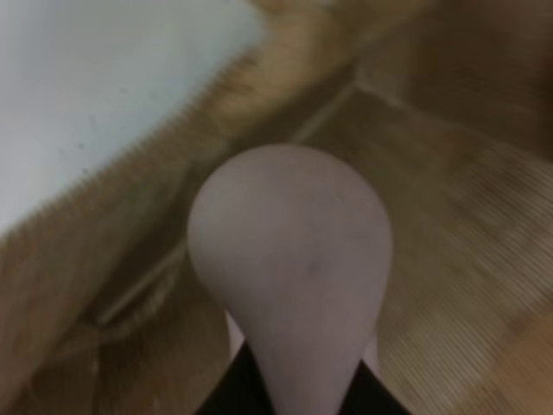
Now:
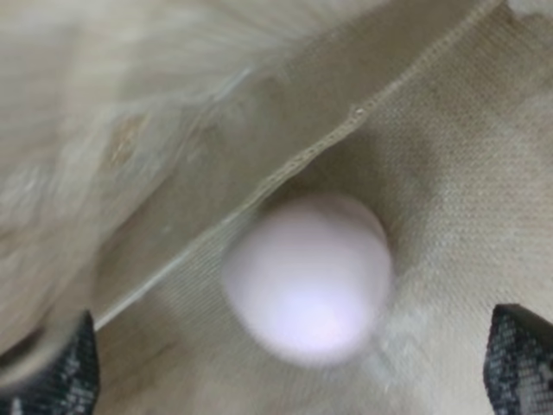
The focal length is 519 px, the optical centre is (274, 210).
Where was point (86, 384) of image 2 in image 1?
on the gripper
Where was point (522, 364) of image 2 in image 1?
on the gripper
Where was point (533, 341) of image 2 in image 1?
on the gripper
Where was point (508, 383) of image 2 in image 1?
on the gripper
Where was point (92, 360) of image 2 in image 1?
on the gripper
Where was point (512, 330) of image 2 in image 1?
on the gripper
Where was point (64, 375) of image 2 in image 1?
on the gripper
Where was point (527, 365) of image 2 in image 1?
on the gripper
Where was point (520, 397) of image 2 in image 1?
on the gripper
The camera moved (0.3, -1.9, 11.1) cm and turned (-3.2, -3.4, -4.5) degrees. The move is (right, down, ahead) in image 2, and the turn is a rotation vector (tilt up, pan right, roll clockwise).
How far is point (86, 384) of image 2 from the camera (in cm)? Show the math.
Match in image 1: it moves with the camera, so can't triangulate
Estimated depth ≈ 11.3 cm
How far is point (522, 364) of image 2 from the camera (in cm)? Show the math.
Match in image 1: it moves with the camera, so can't triangulate
Estimated depth ≈ 10.6 cm
